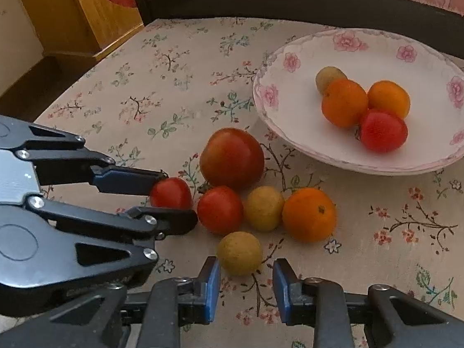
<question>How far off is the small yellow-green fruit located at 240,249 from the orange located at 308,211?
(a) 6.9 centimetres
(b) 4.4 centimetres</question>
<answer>(b) 4.4 centimetres</answer>
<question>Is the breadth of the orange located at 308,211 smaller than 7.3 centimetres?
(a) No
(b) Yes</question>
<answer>(b) Yes</answer>
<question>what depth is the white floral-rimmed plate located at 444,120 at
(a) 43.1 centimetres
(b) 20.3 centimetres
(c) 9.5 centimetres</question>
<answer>(b) 20.3 centimetres</answer>
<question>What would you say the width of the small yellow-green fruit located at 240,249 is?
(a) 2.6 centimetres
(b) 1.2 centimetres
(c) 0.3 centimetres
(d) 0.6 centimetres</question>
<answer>(a) 2.6 centimetres</answer>
